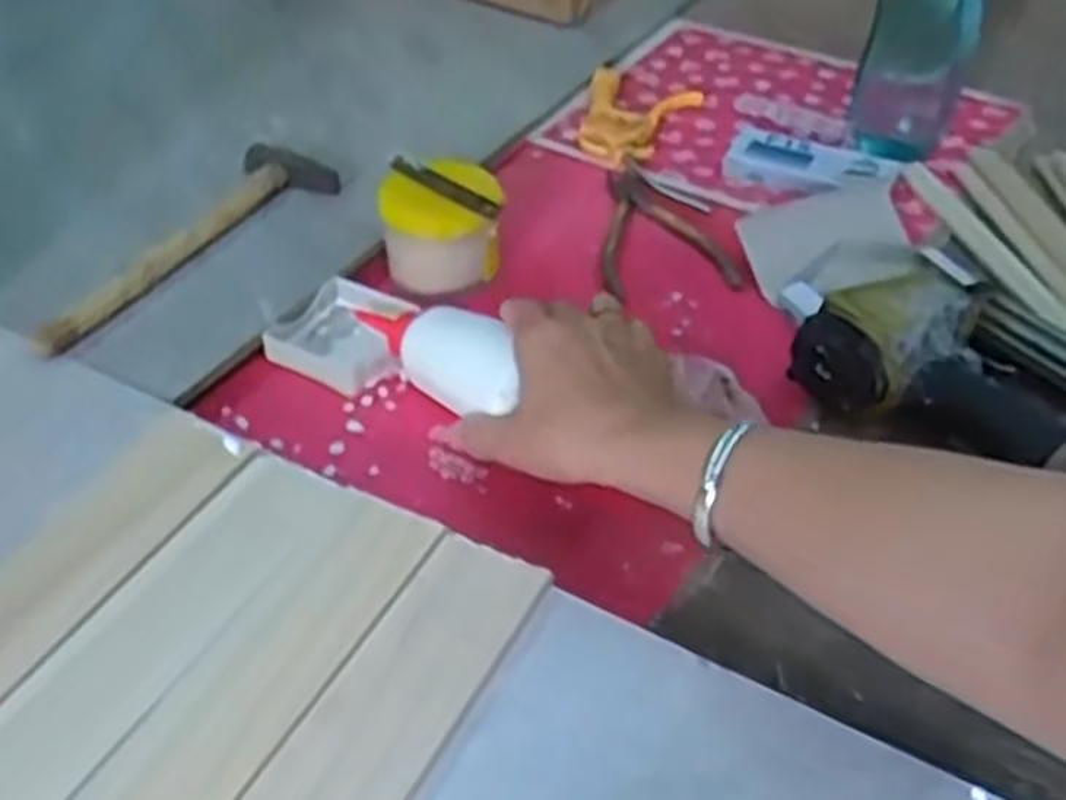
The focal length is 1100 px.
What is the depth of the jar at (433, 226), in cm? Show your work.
Opposite edges: (440, 157), (440, 294)
Physical span across the view ≈ 9.2 cm
Span in the image = 294 - 157 = 137 px
Depth = focal length · physical span / span in the image = 1100 · 9.2 / 137 = 73.9 cm
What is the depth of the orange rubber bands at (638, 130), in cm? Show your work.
Opposite edges: (592, 76), (702, 105)
Physical span across the view ≈ 9.3 cm
Span in the image = √((702 - 592)² + (105 - 76)²) = 114 px
Depth = focal length · physical span / span in the image = 1100 · 9.3 / 114 = 89.7 cm
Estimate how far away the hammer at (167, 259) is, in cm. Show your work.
Opposite edges: (33, 341), (330, 167)
Physical span across the view ≈ 22.8 cm
Span in the image = √((330 - 33)² + (341 - 167)²) = 344 px
Depth = focal length · physical span / span in the image = 1100 · 22.8 / 344 = 72.9 cm
